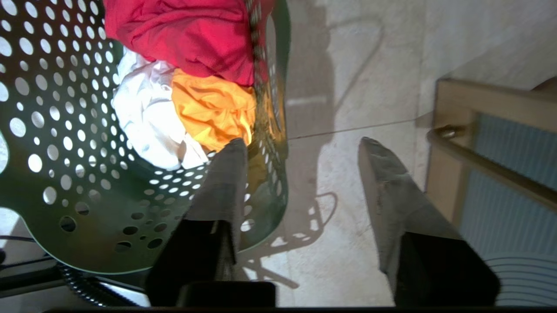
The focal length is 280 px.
### Are the camera and the surface at (35, 267) less than 0.2m apart? (Y/N)
N

### In terms of distance to the camera, which is greater: the basket at (65, 173) or the wood-framed panel at (452, 130)? Answer in a sentence.
Seen from the camera, of the basket at (65, 173) and the wood-framed panel at (452, 130) the further one is the wood-framed panel.

### Could you estimate how far the surface at (122, 31) is from the camera? Answer in a sentence.
The photo places the surface at (122, 31) at a depth of 0.434m.

### If I'm looking through this camera, how far away is the surface at (447, 41)? Answer in a sentence.
The surface at (447, 41) sits 0.588m from the camera.

